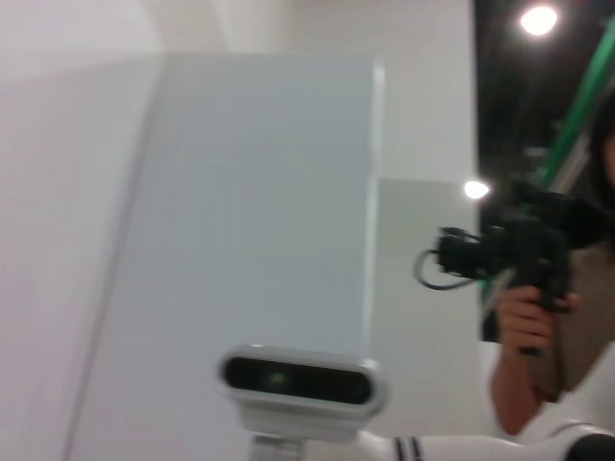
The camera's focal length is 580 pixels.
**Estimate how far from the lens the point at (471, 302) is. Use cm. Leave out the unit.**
185.2

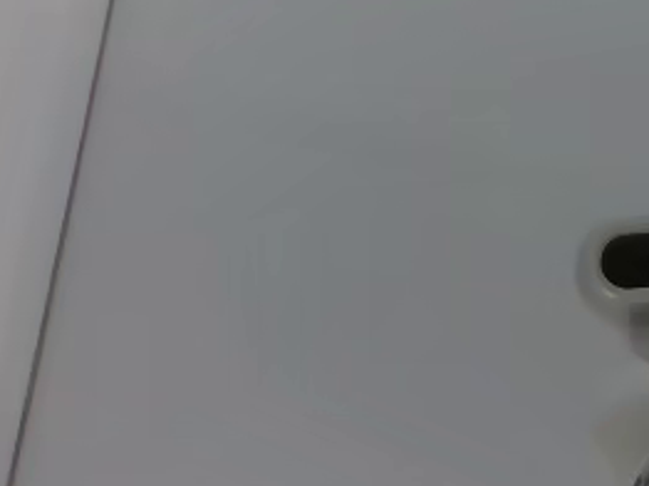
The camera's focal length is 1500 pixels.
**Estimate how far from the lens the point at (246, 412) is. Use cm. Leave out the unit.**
87.6

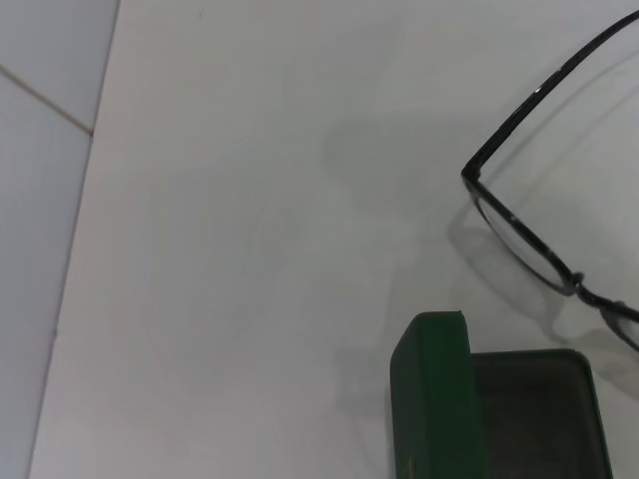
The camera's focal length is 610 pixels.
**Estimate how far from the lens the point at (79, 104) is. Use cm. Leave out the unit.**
42.3

